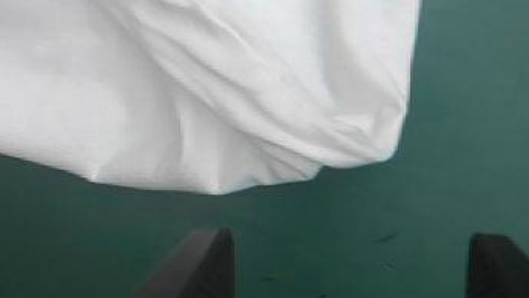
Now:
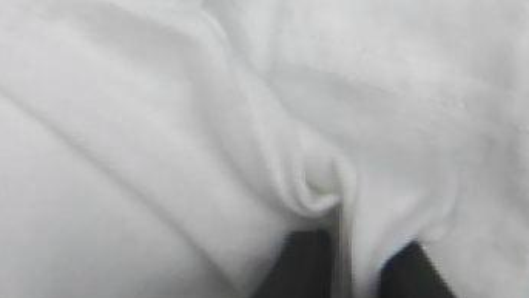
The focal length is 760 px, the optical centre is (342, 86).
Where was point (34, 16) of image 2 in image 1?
out of view
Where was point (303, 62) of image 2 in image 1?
out of view
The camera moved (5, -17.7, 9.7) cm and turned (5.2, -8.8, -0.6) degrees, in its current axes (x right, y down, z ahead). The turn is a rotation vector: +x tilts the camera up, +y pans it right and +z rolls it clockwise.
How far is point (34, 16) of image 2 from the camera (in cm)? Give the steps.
In image 1: out of view, so can't triangulate
Estimated depth ~ 12.1 cm
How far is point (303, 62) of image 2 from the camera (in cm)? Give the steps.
In image 1: out of view, so can't triangulate
Estimated depth ~ 14.5 cm
